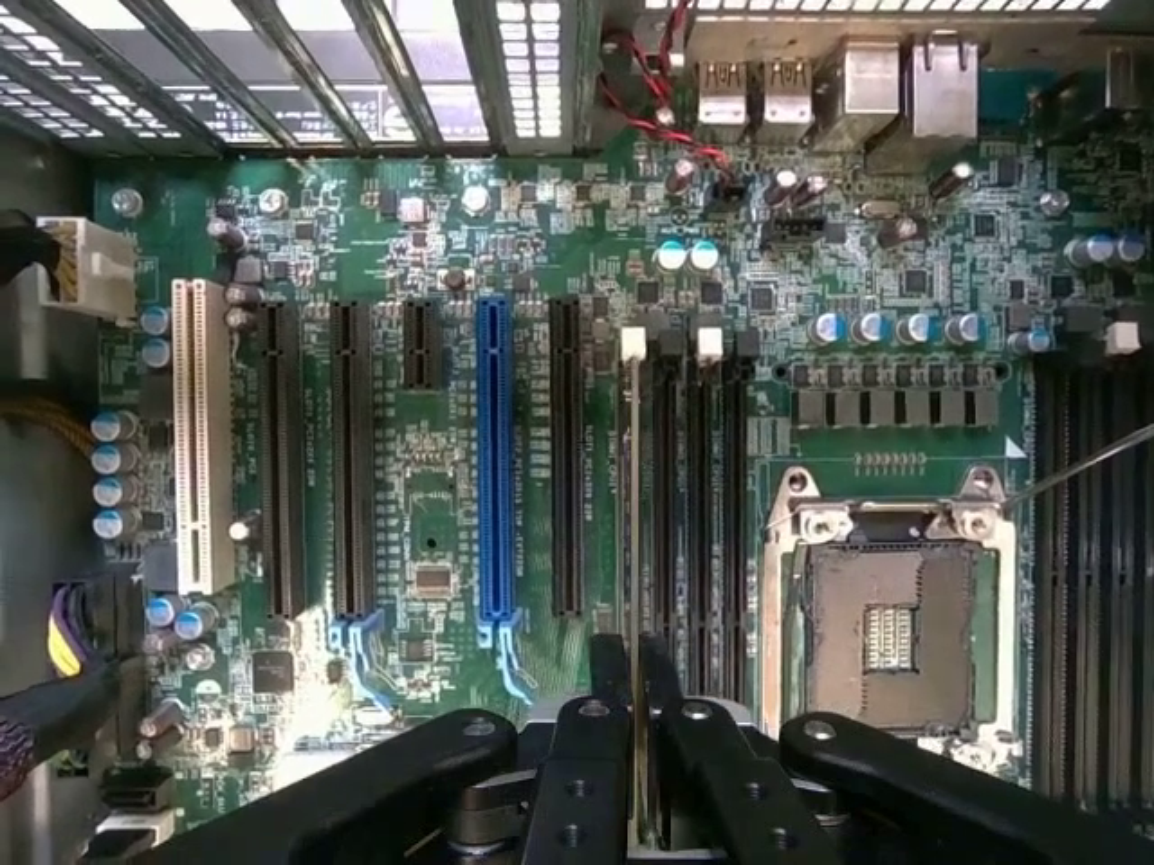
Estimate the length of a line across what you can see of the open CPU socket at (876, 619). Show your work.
Physical size ≈ 7.7 cm
Endpoints: (760, 621), (1015, 618)
Size in pixels = √((1015 − 760)² + (621 − 618)²) = 255 px
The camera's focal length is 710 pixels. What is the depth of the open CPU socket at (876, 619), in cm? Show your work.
Depth = focal length × physical size / size in pixels = 710 × 7.7 / 255 = 21.4 cm
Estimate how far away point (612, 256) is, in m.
0.206
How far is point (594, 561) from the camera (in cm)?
20.7
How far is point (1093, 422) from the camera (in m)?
0.206
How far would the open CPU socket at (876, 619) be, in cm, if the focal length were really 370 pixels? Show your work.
Depth = focal length × physical size / size in pixels = 370 × 7.7 / 255 = 11.2 cm
